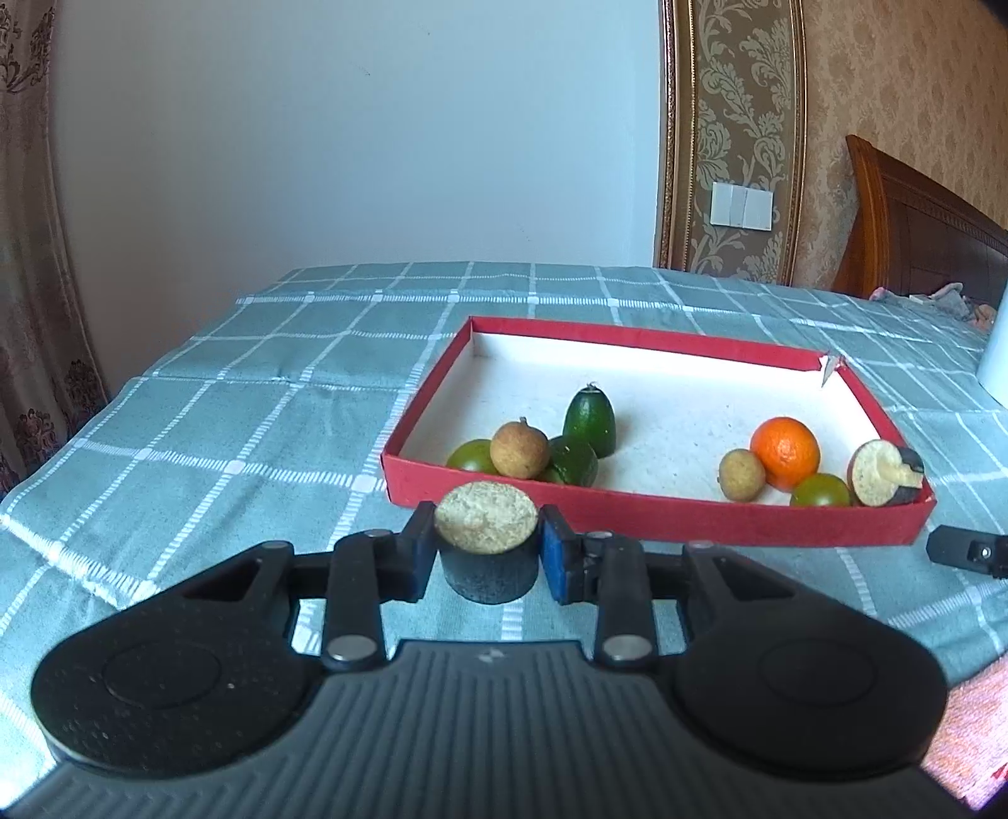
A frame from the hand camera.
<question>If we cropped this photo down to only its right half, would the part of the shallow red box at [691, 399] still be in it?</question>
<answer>Yes.</answer>
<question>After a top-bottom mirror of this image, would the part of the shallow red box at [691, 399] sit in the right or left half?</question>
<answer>Right.</answer>
